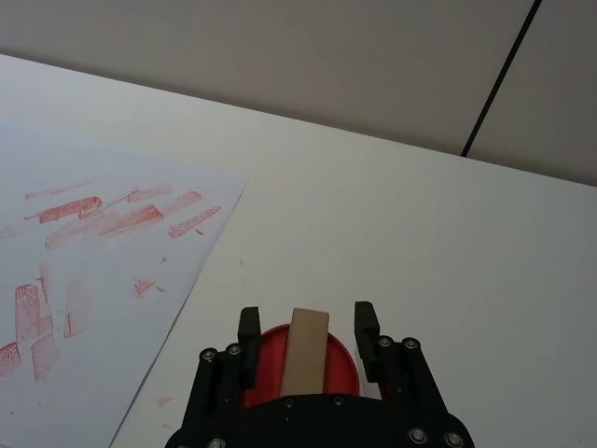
In camera coordinates, the point at <434, 368> has a depth of 0.215 m.
The distance from the camera to the point at <433, 270> is 0.252 m.
The distance from the camera to the point at <324, 199> is 0.286 m.
The point at <178, 60> is at a depth of 0.350 m.
